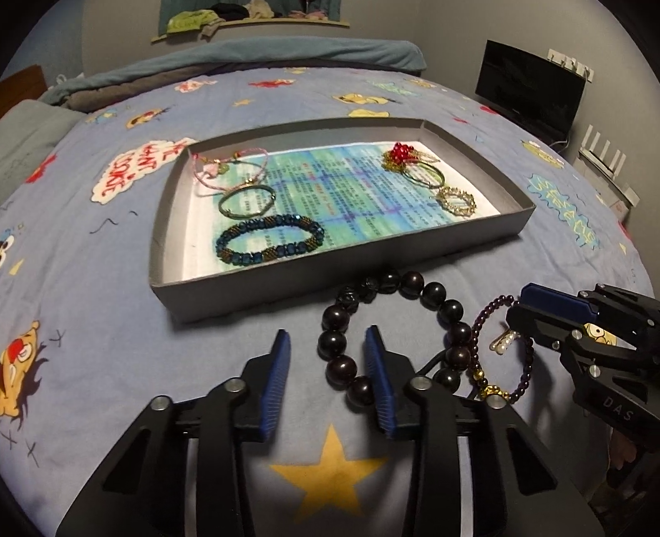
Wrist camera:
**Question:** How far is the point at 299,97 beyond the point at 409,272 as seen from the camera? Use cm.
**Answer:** 29.2

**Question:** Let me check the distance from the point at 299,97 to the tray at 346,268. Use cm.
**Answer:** 47.1

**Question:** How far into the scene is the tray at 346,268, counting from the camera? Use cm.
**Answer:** 13.8

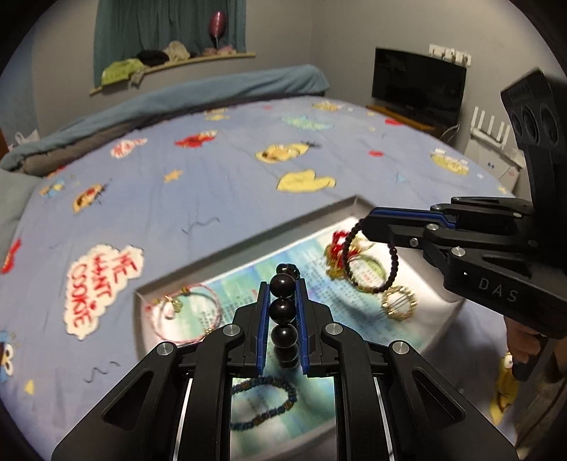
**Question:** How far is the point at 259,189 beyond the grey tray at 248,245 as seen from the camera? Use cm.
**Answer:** 12.3

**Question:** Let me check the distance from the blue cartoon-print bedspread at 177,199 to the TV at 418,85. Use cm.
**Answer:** 154.8

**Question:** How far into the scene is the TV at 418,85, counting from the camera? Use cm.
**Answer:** 98.0

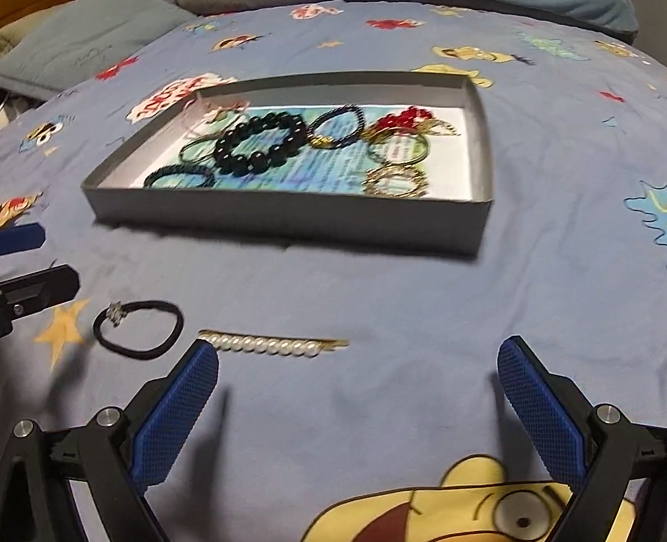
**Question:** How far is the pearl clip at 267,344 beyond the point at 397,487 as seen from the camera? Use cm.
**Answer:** 4.3

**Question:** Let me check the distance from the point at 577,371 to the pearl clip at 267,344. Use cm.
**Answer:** 13.3

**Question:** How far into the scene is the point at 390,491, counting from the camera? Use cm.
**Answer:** 10.4

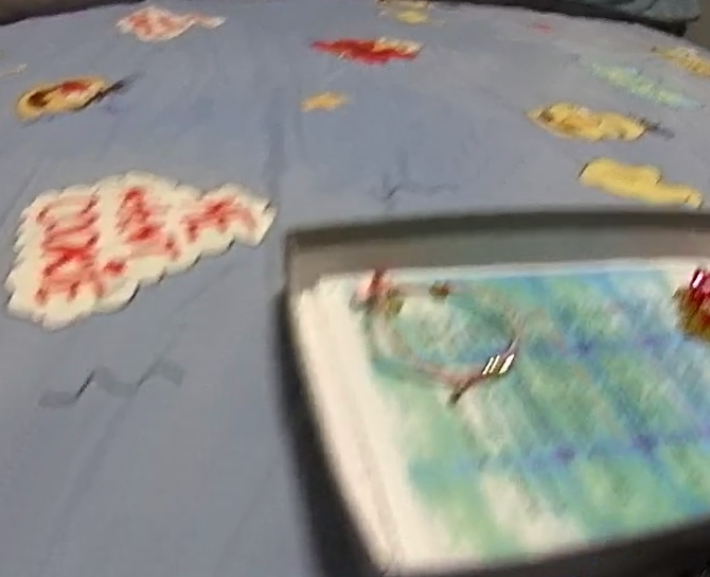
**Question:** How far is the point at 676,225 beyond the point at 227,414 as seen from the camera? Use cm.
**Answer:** 10.7

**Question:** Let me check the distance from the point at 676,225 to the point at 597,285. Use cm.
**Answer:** 7.2

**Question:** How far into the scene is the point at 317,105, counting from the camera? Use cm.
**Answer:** 55.8

